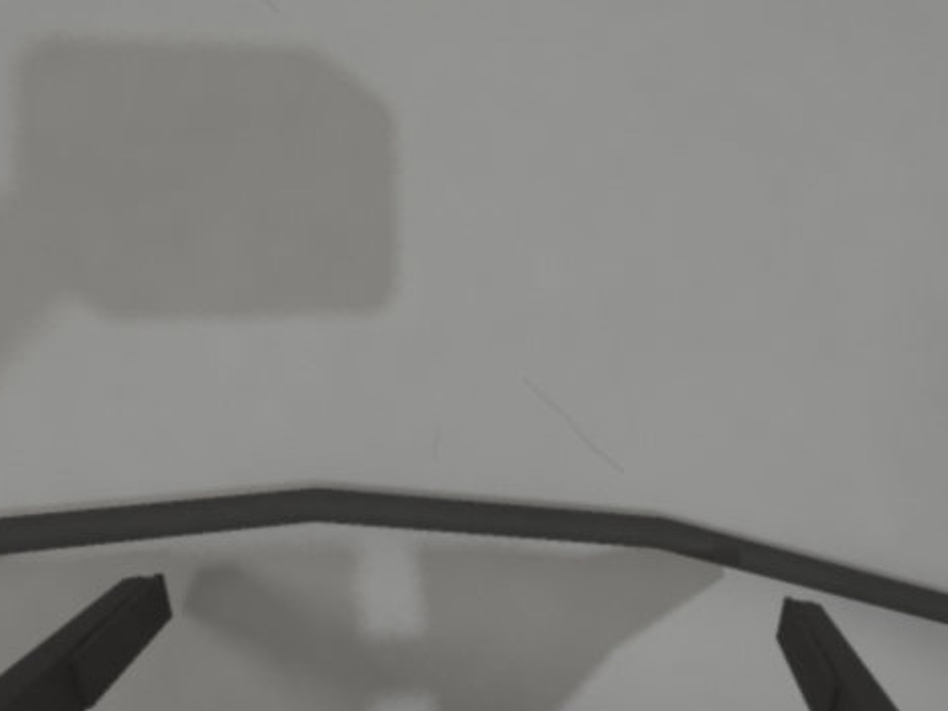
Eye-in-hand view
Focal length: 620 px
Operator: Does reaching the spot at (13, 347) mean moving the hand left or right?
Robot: left
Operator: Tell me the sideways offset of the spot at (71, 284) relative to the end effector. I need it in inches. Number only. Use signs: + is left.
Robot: 2.5
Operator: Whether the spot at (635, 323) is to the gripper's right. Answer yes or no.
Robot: yes
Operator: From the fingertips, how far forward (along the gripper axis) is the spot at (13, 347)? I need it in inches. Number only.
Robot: 0.6
